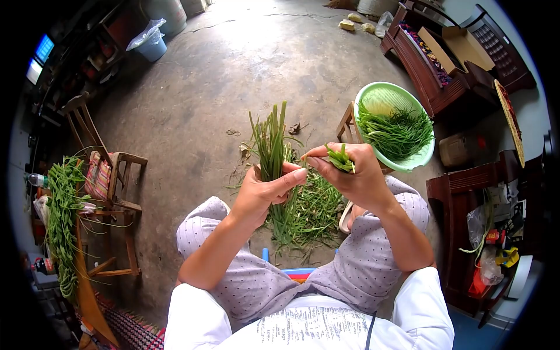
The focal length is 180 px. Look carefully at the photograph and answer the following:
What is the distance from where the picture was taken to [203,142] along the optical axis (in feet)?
2.93

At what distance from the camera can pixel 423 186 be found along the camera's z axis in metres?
0.85

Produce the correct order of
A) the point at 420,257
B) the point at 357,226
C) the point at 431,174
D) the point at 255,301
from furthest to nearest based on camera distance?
the point at 431,174 > the point at 357,226 > the point at 255,301 > the point at 420,257

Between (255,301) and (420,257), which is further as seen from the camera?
(255,301)

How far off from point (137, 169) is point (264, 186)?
109.0cm

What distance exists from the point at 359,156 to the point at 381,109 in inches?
21.45

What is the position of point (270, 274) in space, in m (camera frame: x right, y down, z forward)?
(-0.032, 0.274, 0.441)

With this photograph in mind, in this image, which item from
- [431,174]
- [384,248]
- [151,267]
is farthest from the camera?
[431,174]

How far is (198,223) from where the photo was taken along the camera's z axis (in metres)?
0.37

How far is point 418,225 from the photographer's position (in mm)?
288

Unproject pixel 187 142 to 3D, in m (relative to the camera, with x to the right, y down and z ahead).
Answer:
(-0.529, -0.183, 0.898)

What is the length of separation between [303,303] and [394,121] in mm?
688

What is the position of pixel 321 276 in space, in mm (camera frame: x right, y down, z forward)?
(115, 297, 461)

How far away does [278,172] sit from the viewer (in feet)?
0.84

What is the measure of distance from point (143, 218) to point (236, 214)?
0.97 metres

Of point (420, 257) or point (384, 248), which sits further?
point (384, 248)

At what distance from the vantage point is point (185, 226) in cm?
35.4

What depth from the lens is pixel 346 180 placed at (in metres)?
0.21

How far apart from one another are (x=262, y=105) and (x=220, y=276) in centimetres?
85.7

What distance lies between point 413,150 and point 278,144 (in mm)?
566

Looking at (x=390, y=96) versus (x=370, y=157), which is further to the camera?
(x=390, y=96)

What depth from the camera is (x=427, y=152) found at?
1.483 feet

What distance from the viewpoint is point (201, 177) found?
2.819 feet
